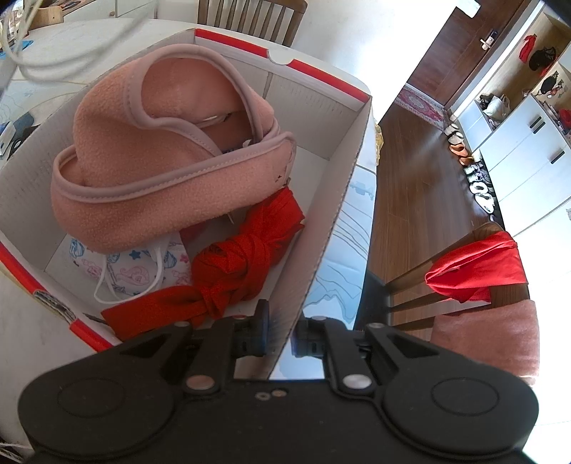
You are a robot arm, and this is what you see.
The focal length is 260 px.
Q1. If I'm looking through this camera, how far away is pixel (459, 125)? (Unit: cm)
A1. 207.2 cm

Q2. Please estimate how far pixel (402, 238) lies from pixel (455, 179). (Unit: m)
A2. 0.989 m

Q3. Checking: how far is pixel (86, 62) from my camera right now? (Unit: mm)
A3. 306 mm

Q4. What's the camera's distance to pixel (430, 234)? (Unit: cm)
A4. 135.4 cm

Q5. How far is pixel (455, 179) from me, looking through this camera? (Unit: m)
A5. 1.717 m

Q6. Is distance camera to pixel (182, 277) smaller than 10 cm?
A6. no

